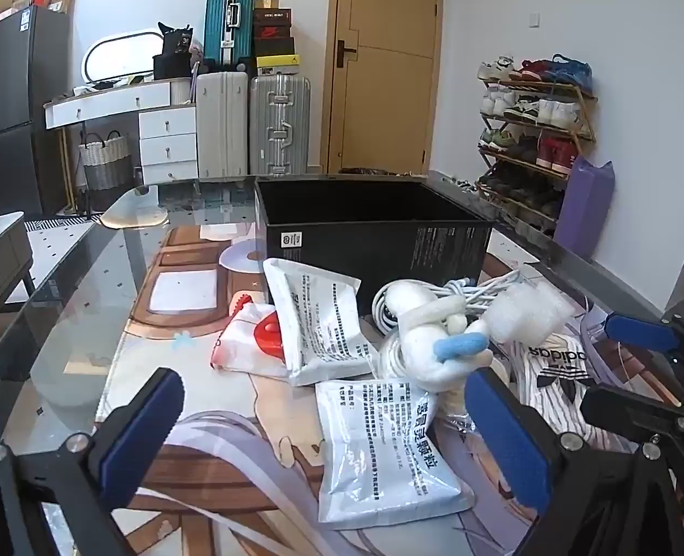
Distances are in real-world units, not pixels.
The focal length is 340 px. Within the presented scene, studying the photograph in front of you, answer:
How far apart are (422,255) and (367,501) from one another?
171 mm

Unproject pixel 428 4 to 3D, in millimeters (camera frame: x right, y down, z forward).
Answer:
(711, -2139, 1923)

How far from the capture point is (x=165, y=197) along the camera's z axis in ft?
1.666

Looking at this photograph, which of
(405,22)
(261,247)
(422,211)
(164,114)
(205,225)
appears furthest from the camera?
(405,22)

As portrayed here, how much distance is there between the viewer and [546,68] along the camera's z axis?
45.79 inches

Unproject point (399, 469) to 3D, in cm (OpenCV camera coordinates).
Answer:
(2.6, 8.5, 13.1)

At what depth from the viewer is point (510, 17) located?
1430 millimetres

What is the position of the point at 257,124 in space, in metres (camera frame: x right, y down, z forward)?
(-0.470, -0.863, 1.703)

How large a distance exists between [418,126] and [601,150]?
157.8 cm

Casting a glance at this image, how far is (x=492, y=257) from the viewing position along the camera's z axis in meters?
0.371

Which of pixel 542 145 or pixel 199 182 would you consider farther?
pixel 542 145

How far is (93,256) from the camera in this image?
30.2 cm

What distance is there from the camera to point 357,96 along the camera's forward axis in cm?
222.9

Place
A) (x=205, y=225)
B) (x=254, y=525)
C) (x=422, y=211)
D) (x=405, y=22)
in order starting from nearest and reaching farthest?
(x=254, y=525) < (x=422, y=211) < (x=205, y=225) < (x=405, y=22)

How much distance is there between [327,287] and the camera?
8.26 inches

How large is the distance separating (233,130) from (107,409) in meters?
1.849

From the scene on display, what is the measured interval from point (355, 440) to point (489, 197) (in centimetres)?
197.9

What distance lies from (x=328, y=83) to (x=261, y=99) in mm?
725

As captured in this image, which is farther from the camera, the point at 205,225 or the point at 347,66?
the point at 347,66

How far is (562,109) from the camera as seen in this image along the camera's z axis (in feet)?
3.685

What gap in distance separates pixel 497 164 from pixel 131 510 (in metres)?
2.143

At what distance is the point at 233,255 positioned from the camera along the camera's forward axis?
0.320m

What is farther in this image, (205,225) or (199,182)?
(199,182)
